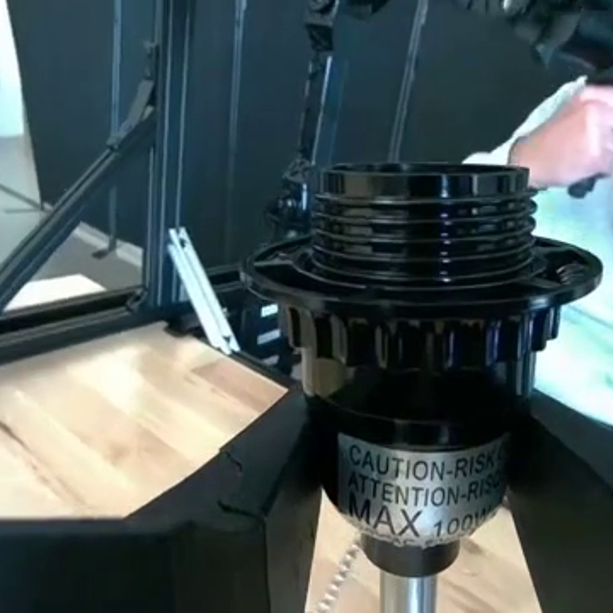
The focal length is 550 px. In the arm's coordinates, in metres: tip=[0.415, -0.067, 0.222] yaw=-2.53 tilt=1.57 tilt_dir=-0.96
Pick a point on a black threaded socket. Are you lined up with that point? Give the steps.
Black threaded socket: at (416, 222)
Where the gripper would land if it went straight down: below the picture
Error right in the picture ~ -0.009 m
Error up in the picture ~ -0.021 m (measured in the arm's xy plane; from this camera angle, the point appears above the landing spot)
Picture right, in the arm's axes = (cos(yaw), sin(yaw)) = (cos(-2.53), sin(-2.53)) = (-0.819, -0.574)
Picture up, in the arm's axes = (-sin(yaw), cos(yaw)) = (0.574, -0.819)
Move = error right * picture right + error up * picture up = -0.009 * (-0.819, -0.574) + (-0.021) * (0.574, -0.819) = (-0.005, 0.022) m
Goal = tip + move = (0.415, -0.067) + (-0.005, 0.022) = (0.410, -0.045) m
Length of the move = sqrt((-0.005)**2 + 0.022**2) = 0.023 m
Lined up (within 0.02 m)? 0.023 >= 0.02, so no
